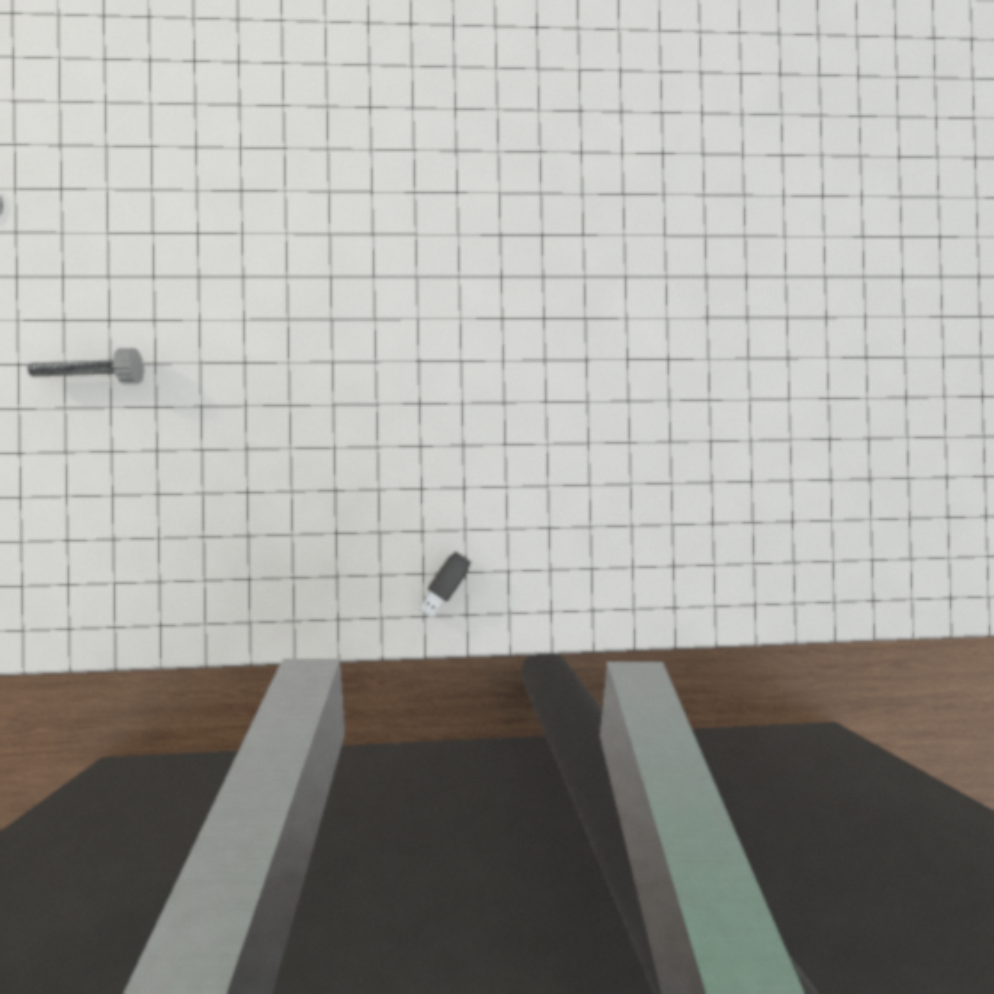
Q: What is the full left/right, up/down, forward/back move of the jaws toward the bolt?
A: It needs 18.8 centimeters left, 0.1 centimeters up and 27.8 centimeters forward.
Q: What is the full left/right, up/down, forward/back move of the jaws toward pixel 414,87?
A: It needs 3.6 centimeters left, 14.5 centimeters up and 36.2 centimeters forward.
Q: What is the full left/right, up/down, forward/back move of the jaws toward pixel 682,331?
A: It needs 11.8 centimeters right, 1.4 centimeters up and 32.0 centimeters forward.
